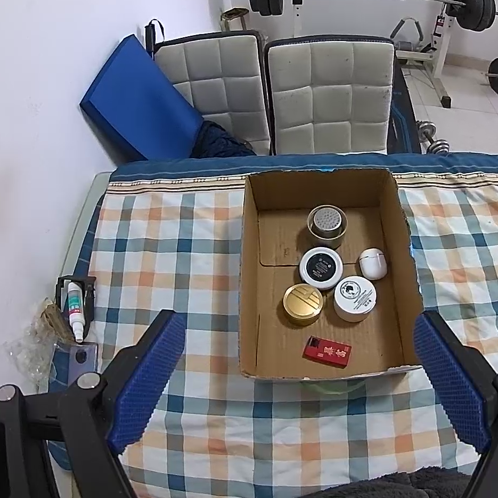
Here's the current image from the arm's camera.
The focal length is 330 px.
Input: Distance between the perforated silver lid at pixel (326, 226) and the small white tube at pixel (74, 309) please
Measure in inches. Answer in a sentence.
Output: The vector from the perforated silver lid at pixel (326, 226) to the small white tube at pixel (74, 309) has a length of 20.4 in.
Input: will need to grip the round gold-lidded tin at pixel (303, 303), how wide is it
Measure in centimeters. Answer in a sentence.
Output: The round gold-lidded tin at pixel (303, 303) has a width of 6.8 cm.
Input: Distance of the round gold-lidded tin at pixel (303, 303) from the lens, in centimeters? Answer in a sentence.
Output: Looking through the camera, the round gold-lidded tin at pixel (303, 303) is about 51.7 cm away.
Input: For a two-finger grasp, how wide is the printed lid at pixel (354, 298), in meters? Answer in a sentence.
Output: The estimated width of the printed lid at pixel (354, 298) is 0.069 m.
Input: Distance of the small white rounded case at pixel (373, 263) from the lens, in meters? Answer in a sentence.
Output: Along the camera's viewing axis, the small white rounded case at pixel (373, 263) is 0.559 m out.
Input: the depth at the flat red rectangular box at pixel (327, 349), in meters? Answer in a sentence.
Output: The flat red rectangular box at pixel (327, 349) has a depth from the camera of 0.492 m.
